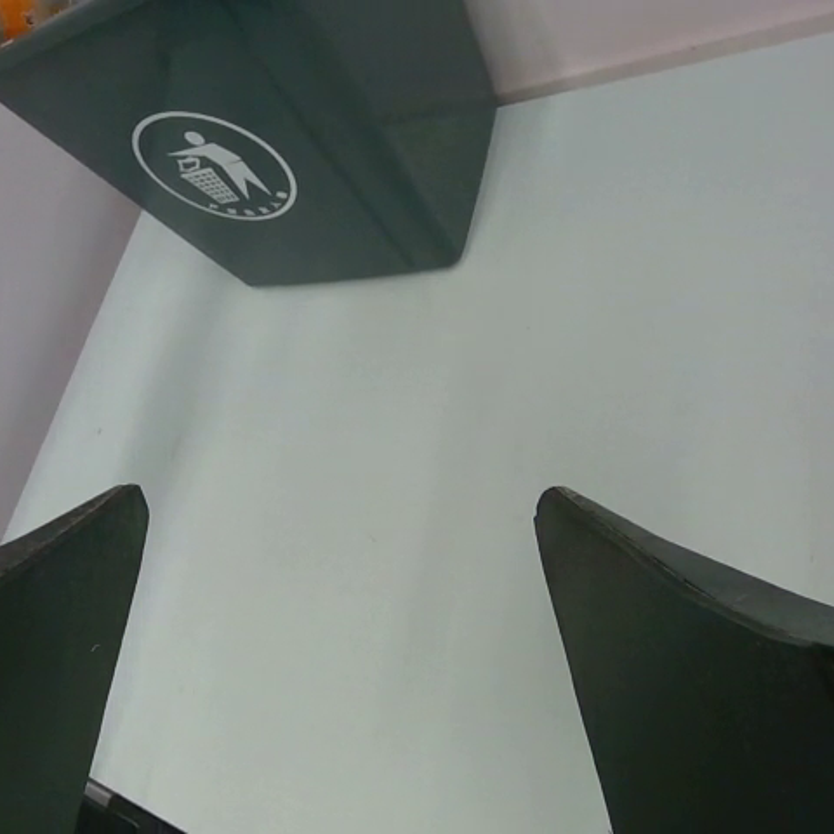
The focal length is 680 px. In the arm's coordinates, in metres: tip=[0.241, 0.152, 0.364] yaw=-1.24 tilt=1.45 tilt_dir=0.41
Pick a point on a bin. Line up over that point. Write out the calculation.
Bin: pixel (308, 138)
Where the gripper would land: (652, 703)
Gap right in the picture ≈ -0.110 m
Gap up in the picture ≈ 0.352 m
Picture right, in the arm's axes = (cos(yaw), sin(yaw)) = (cos(-1.24), sin(-1.24)) = (0.325, -0.946)
Picture up, in the arm's axes = (-sin(yaw), cos(yaw)) = (0.946, 0.325)
Move = gap right × picture right + gap up × picture up = -0.110 × (0.325, -0.946) + 0.352 × (0.946, 0.325) = (0.297, 0.218) m
Goal = tip + move = (0.241, 0.152) + (0.297, 0.218) = (0.538, 0.370) m
Length of the move = √(0.297² + 0.218²) = 0.368 m
Lined up before moving (within 0.02 m)? 0.368 ≥ 0.02, so no
